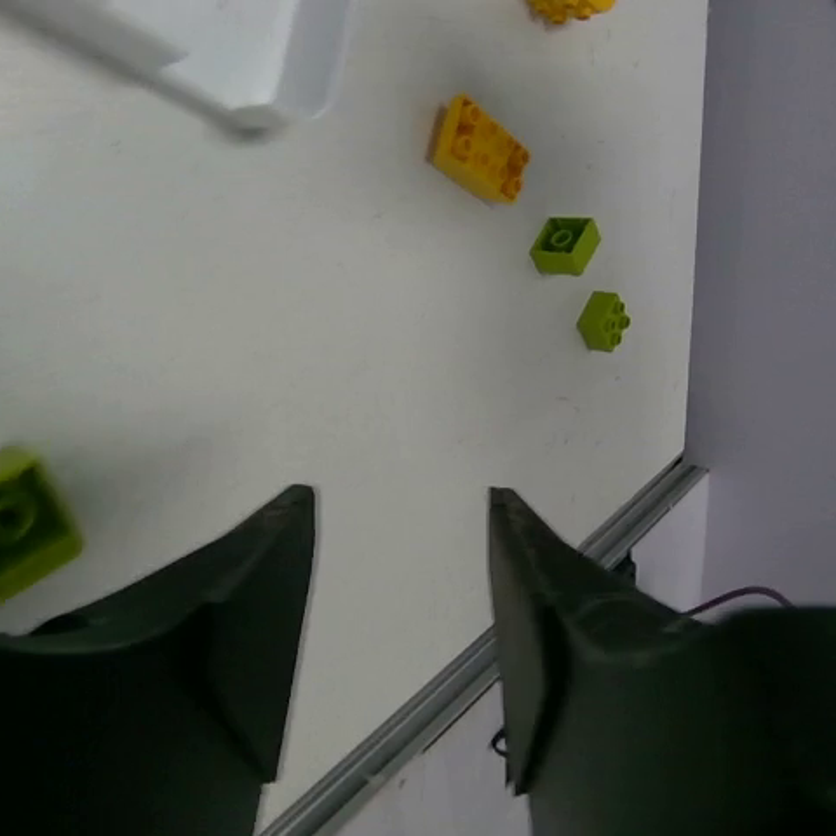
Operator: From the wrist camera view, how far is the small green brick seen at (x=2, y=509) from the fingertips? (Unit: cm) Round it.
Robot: Around 15 cm.
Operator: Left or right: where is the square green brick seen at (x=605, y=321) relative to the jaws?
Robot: Right.
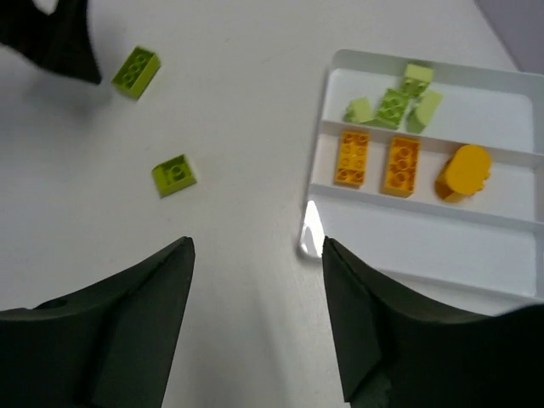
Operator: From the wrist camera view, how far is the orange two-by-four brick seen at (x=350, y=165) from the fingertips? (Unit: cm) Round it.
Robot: Around 26 cm.
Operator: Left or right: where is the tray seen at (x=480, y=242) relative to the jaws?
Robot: Right.
